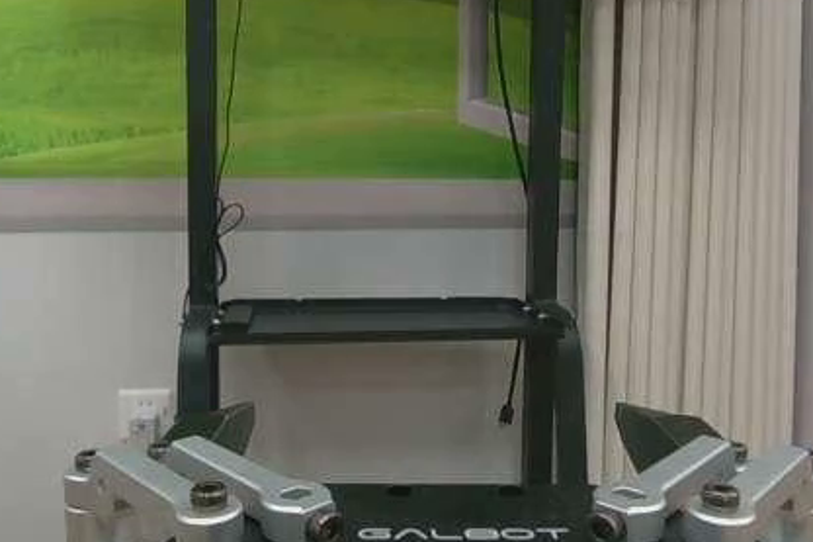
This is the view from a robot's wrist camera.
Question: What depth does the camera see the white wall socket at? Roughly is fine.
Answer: Approximately 121cm.

